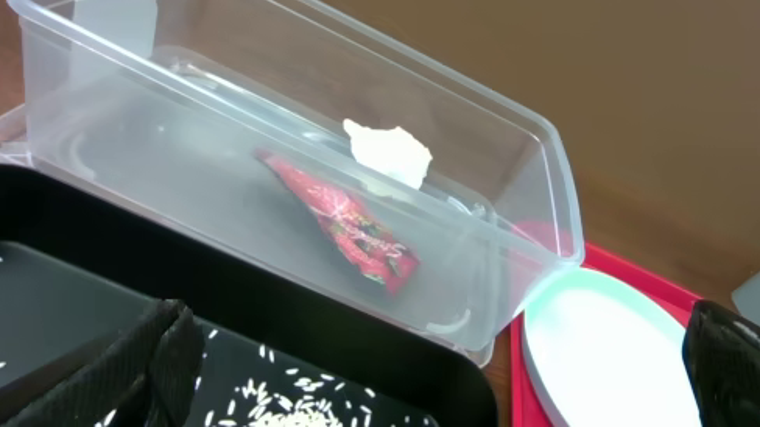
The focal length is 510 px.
Operator: Is the arm lined up on the white tissue, give or take 4.7 centimetres?
Robot: No
Operator: My fingers vs the red snack wrapper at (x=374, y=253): how far apart, left to right in centimeters?
Robot: left 3.8
Operator: Current distance from fingertips to the black tray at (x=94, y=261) in centimeters? Leave out the unit.
Robot: 22.7
Operator: How far should I advance the hand so its fingertips are level with the red snack wrapper in centimeters? Leave out the unit.
Robot: 15.6
Operator: How far ahead of your fingertips is the white tissue, counting only the way the gripper faces in centimeters? Leave out the unit.
Robot: 26.6
